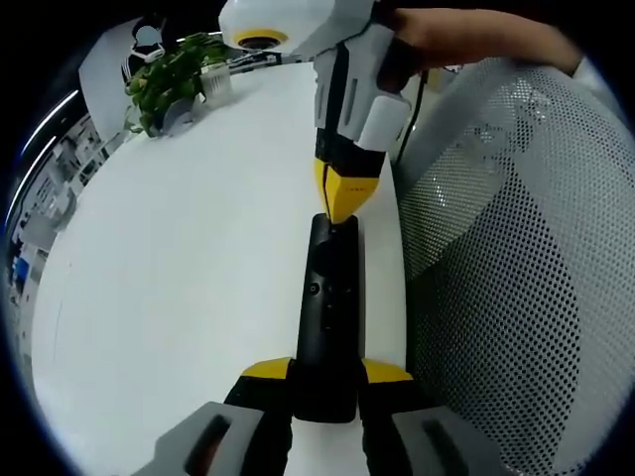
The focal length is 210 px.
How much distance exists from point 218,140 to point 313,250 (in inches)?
11.83

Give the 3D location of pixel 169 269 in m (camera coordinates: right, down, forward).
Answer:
(-0.159, 0.016, 0.165)

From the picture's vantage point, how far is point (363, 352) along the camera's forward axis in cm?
12.6

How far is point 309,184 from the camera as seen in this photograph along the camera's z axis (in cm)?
21.3

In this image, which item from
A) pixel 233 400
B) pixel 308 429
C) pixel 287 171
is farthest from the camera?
pixel 287 171

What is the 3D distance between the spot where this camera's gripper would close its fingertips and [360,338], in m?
0.025

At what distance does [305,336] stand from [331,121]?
0.135 m

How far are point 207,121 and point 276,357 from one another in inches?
20.18

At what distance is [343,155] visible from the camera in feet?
0.351

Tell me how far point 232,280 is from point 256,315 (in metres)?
0.038

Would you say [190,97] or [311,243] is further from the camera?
[190,97]

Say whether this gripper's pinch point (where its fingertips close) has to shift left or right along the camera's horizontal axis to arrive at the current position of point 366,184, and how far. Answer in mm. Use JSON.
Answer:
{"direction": "right", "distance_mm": 26}

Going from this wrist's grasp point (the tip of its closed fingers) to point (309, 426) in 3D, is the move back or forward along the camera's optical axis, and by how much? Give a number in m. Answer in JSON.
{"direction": "back", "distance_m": 0.022}

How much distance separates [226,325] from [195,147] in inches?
13.19

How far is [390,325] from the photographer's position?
13.6 centimetres

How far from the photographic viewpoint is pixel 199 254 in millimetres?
172

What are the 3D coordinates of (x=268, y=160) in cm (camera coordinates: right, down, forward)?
(-7.7, -11.9, 24.3)

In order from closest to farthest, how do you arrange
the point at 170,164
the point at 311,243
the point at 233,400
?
1. the point at 233,400
2. the point at 311,243
3. the point at 170,164

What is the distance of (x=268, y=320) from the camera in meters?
0.142

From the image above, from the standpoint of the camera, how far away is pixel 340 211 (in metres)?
0.141

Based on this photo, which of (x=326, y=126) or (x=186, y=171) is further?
(x=186, y=171)

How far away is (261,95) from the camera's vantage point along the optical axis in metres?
0.427

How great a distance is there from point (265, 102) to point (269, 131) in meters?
0.188

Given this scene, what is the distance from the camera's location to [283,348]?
0.132 meters

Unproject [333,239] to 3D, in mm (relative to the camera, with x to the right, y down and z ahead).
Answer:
(4, -10, 154)

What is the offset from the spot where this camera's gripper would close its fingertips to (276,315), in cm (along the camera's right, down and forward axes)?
(-3.5, -0.5, 2.0)

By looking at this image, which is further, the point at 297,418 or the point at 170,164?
the point at 170,164
